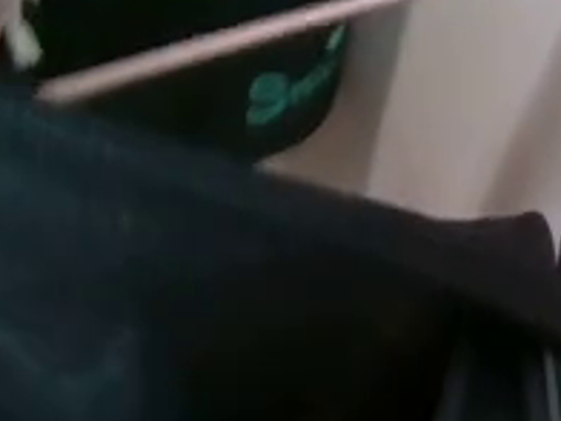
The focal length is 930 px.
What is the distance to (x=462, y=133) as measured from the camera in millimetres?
743

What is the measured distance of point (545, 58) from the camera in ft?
2.167

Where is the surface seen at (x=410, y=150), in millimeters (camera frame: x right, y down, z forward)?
(109, -50, 776)

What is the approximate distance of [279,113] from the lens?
29.26 inches

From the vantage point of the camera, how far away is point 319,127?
784mm

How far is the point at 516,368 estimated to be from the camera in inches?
4.24

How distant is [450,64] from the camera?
0.697 m

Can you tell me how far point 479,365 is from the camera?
0.107 m

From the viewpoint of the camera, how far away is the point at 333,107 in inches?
30.07

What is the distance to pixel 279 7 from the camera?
66.1cm
